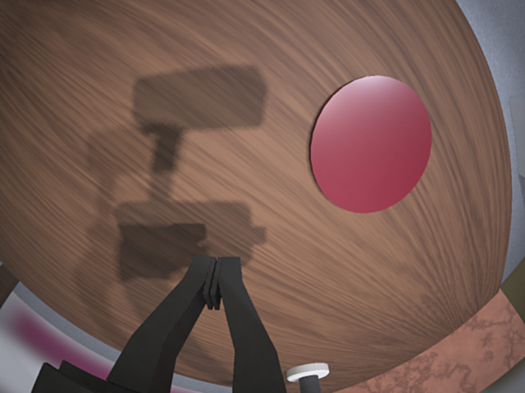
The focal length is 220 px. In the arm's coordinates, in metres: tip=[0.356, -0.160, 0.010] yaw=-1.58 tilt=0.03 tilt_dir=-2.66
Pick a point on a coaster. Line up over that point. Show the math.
Coaster: pixel (370, 144)
Going straight down, the gripper lands at: (228, 212)
Gap right in the picture ≈ 0.095 m
Gap up in the picture ≈ 0.053 m
Picture right, in the arm's axes = (cos(yaw), sin(yaw)) = (cos(-1.58), sin(-1.58)) = (-0.009, -1.000)
Picture up, in the arm's axes = (-sin(yaw), cos(yaw)) = (1.000, -0.009)
Move = gap right × picture right + gap up × picture up = 0.095 × (-0.009, -1.000) + 0.053 × (1.000, -0.009) = (0.052, -0.095) m
Target = tip + move = (0.356, -0.160) + (0.052, -0.095) = (0.408, -0.255) m
Distance to move = √(0.052² + (-0.095)²) = 0.108 m
Lined up before the move (within 0.02 m)? 0.108 ≥ 0.02, so no
